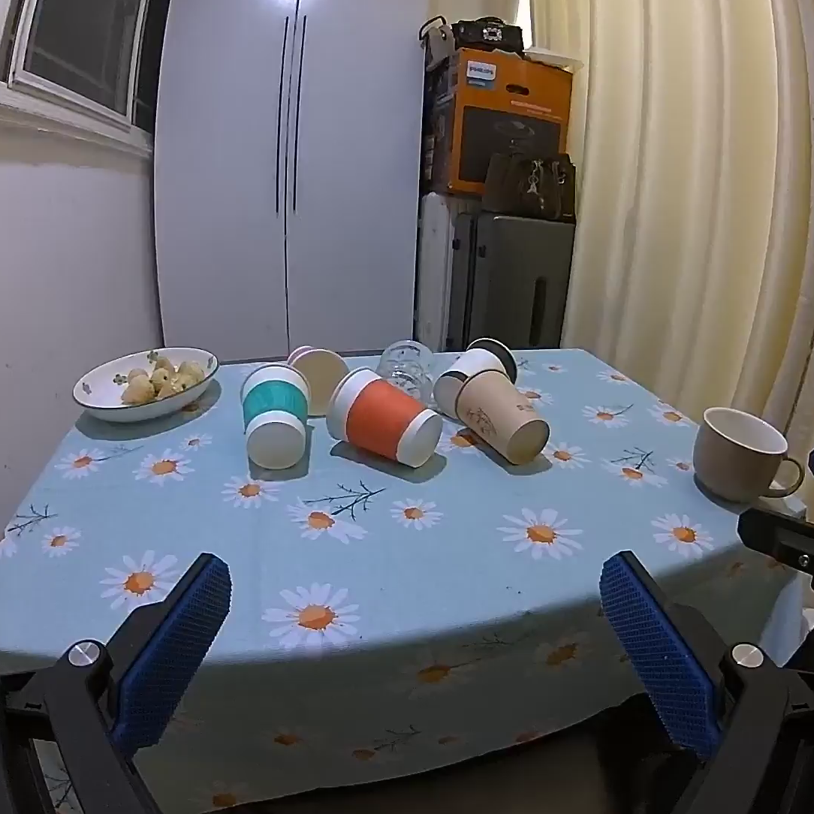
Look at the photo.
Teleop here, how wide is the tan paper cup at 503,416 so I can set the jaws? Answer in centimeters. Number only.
5.8
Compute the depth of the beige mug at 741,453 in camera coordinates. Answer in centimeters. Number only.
35.5
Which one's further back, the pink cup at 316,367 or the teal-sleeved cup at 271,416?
pink cup
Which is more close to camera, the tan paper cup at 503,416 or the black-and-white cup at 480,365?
tan paper cup
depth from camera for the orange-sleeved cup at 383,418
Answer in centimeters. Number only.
41.3
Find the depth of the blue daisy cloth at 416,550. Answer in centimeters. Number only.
33.2
